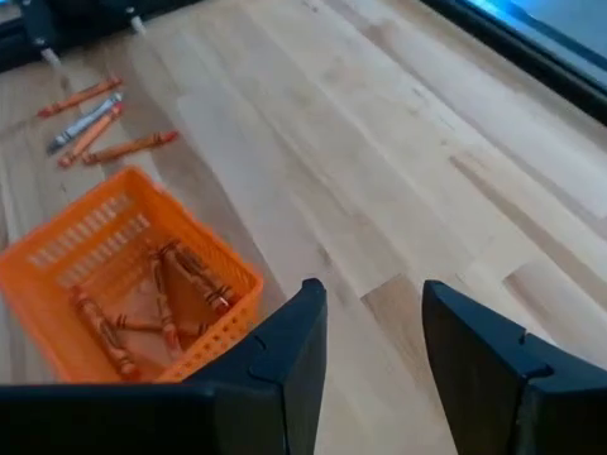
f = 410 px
Q: Would the NumPy slice img[:, :img.shape[1] // 2] include the part of the orange basket at (85, 250)?
A: yes
Q: If the camera pans left, does the orange basket at (85, 250) leave the frame later or earlier than whatever is at the centre right now?
A: later
Q: Sliding the camera sideways to centre the grey crayon at (76, 128), which way should it move, left or right?
A: left
Q: If you faced the camera, which of your ears, left or right, would be nearer to the grey crayon at (76, 128)?
A: right
